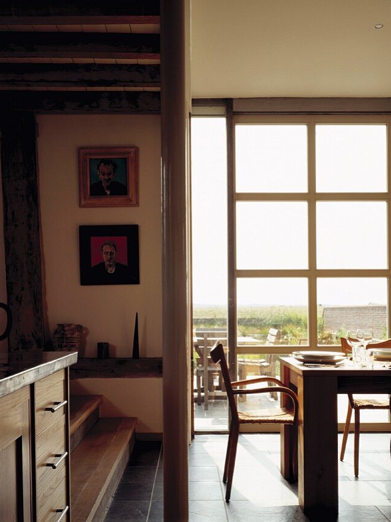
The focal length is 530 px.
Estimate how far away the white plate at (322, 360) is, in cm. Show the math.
Endpoints: (294, 357), (344, 361)
True span ≈ 31.2 cm
Span in pixels = sqrt((344 - 294)^2 + (361 - 357)^2) = 50 px
Distance from the camera = focal length * true span / span in pixels = 530 * 31.2 / 50 = 330.7 cm
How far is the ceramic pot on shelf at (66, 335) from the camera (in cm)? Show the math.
Endpoints: (52, 337), (83, 337)
True span ≈ 25.3 cm
Span in pixels = 83 - 52 = 31 px
Distance from the camera = focal length * true span / span in pixels = 530 * 25.3 / 31 = 432.5 cm
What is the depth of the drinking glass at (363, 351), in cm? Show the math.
Endpoints: (364, 330), (363, 367)
True span ≈ 23.1 cm
Span in pixels = sqrt((364 - 363)^2 + (367 - 330)^2) = 37 px
Distance from the camera = focal length * true span / span in pixels = 530 * 23.1 / 37 = 330.9 cm
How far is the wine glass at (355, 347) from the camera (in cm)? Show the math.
Endpoints: (356, 330), (361, 365)
True span ≈ 21.4 cm
Span in pixels = sqrt((361 - 356)^2 + (365 - 330)^2) = 35 px
Distance from the camera = focal length * true span / span in pixels = 530 * 21.4 / 35 = 324.1 cm
